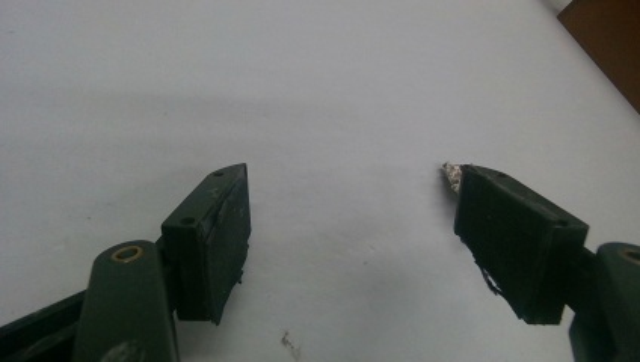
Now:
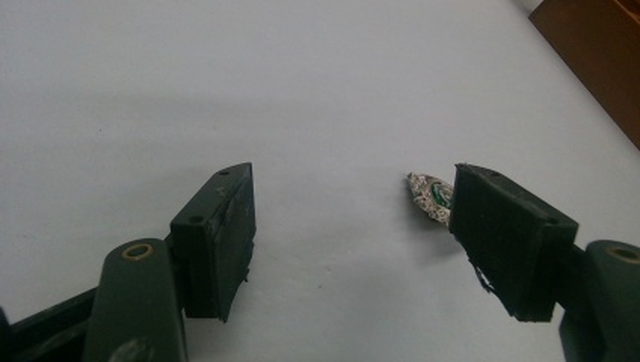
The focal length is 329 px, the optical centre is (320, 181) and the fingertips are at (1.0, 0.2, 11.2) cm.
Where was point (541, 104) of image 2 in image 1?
[568, 104]
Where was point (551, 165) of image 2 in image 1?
[578, 164]
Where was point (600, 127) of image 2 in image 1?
[629, 127]
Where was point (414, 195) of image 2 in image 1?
[450, 183]
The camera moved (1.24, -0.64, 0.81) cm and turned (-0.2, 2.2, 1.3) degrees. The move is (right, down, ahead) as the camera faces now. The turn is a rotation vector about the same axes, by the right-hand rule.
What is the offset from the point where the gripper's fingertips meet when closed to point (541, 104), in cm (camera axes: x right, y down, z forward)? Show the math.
Match in image 1: (568, 104)
Lens distortion: small
Without the rotation = (568, 104) rotated by (0.2, -2.2, -1.3) degrees = (547, 100)
Parallax in x = 547 - 541 = 6 px, too small to triangulate
Depth by eye ≈ 24.1 cm
Right of the camera ≈ 16.4 cm
Down from the camera ≈ -5.7 cm
Offset = (right, down, depth) - fingertips = (16.4, -5.7, 24.1) - (1.0, 0.2, 11.2) = (15.4, -5.9, 12.9) cm
Between the fingers? no
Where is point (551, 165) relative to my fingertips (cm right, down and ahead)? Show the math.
Match in image 1: (578, 164)
Lens distortion: small
Without the rotation = (578, 164) rotated by (0.2, -2.2, -1.3) degrees = (558, 158)
Parallax in x = 558 - 551 = 7 px, too small to triangulate
Depth by eye ≈ 20.1 cm
Right of the camera ≈ 14.3 cm
Down from the camera ≈ -1.0 cm
Offset = (right, down, depth) - fingertips = (14.3, -1.0, 20.1) - (1.0, 0.2, 11.2) = (13.3, -1.2, 8.9) cm
Between the fingers? no
